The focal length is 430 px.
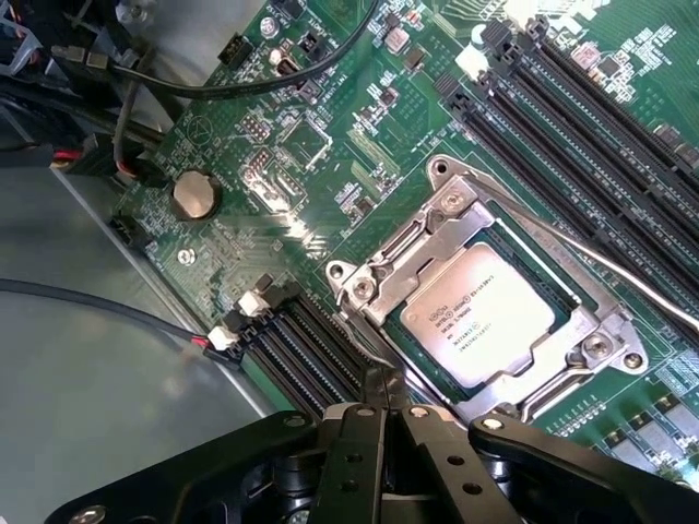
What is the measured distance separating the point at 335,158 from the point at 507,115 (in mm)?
64

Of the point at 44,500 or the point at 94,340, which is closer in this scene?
the point at 44,500

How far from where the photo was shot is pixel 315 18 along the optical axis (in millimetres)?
165

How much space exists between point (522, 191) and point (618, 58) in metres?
0.051

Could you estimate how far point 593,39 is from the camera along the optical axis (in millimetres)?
140

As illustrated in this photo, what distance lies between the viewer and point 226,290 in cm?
18.8

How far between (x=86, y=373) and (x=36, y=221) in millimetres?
71

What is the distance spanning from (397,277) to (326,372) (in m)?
0.051

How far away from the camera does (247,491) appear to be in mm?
89

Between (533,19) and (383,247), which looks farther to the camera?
(383,247)

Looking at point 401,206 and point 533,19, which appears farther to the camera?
point 401,206

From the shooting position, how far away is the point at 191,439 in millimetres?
148

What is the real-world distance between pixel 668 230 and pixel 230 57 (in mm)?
170

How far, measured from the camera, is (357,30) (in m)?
0.145

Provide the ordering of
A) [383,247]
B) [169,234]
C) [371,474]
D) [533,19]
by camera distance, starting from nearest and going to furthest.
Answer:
[371,474] < [533,19] < [383,247] < [169,234]

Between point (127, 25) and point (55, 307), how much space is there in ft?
0.455

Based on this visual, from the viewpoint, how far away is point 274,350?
181 millimetres

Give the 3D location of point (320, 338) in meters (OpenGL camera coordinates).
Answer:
(-0.012, -0.030, -0.176)

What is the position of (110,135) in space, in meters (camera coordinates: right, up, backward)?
(-0.091, 0.050, -0.163)

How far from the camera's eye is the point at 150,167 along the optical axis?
0.184m

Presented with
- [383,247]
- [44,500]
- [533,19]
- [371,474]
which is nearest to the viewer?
[371,474]

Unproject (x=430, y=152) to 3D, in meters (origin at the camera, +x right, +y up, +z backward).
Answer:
(0.030, 0.042, -0.158)

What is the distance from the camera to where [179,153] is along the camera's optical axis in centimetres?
18.7
